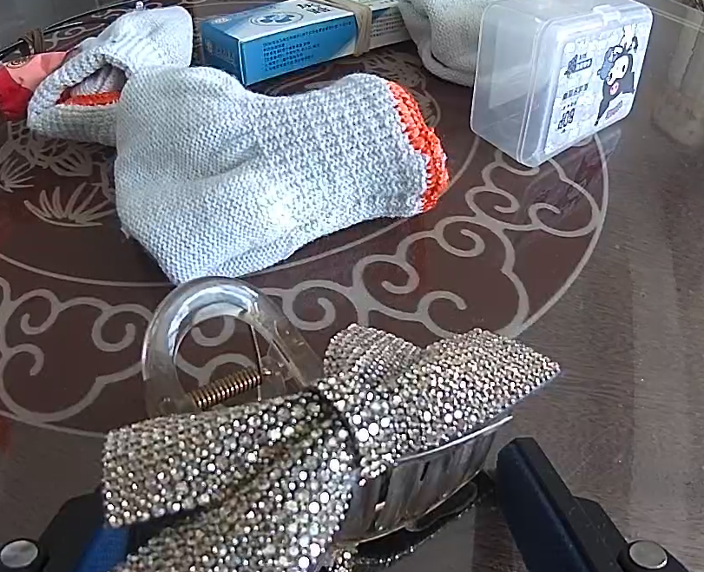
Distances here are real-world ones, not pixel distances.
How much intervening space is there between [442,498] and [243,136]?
4.13 inches

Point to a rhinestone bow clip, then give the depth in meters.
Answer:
(308, 457), 0.074 meters

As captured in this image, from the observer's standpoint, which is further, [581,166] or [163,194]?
[581,166]

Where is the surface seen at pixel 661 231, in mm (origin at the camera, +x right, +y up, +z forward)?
(119, 22, 180)

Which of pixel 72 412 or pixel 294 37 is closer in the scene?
pixel 72 412

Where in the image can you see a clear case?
(560, 71)

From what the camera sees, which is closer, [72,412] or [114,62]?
[72,412]

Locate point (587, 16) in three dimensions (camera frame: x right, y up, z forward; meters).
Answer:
(0.087, 0.098, 0.164)

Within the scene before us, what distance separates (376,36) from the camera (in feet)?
0.807

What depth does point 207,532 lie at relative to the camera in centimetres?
6.6

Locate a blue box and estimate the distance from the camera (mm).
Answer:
(282, 36), 214 mm

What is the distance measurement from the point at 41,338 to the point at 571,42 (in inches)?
7.77

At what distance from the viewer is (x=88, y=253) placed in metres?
0.163

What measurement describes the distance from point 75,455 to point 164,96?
104 millimetres

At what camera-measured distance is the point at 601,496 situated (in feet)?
0.383

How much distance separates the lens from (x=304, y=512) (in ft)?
0.229

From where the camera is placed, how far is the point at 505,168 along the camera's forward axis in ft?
0.648

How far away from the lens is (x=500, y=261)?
6.54 inches

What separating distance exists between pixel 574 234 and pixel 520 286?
36 millimetres

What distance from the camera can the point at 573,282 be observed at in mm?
162
